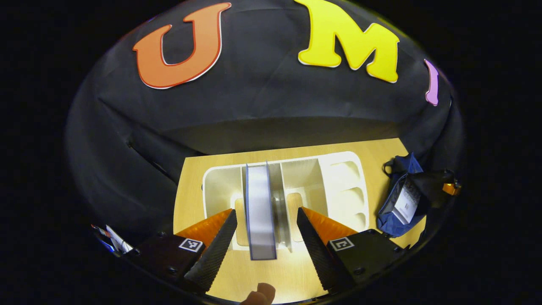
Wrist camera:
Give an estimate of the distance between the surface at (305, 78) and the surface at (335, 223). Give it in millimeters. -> 307 millimeters
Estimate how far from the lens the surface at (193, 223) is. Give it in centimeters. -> 33.6 centimeters
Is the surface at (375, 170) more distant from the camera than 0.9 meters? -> no
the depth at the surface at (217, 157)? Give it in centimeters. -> 48.7 centimeters
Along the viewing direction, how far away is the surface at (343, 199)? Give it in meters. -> 0.225 meters
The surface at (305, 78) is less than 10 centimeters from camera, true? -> no
